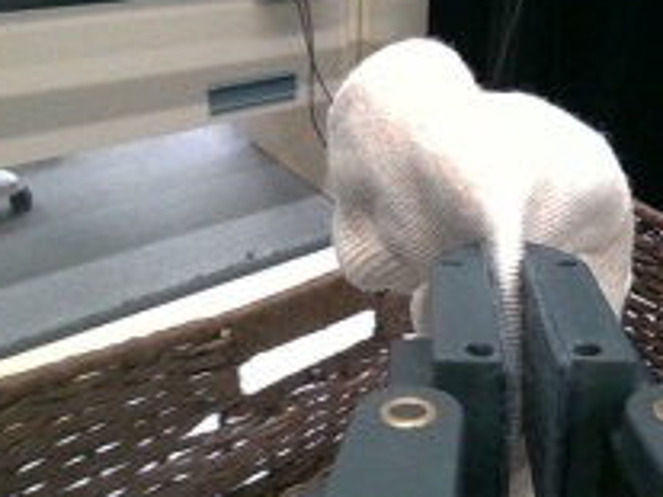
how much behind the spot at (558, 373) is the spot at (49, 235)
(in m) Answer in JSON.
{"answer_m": 1.74}
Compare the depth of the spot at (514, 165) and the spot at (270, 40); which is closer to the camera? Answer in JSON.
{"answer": "spot at (514, 165)"}
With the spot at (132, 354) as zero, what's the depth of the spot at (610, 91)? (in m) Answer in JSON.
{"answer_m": 1.16}
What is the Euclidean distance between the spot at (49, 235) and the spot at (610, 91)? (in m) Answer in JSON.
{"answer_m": 1.37}
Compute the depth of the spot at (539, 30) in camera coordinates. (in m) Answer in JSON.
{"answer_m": 1.47}
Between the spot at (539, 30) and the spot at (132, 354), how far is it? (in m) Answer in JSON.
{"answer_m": 1.39}
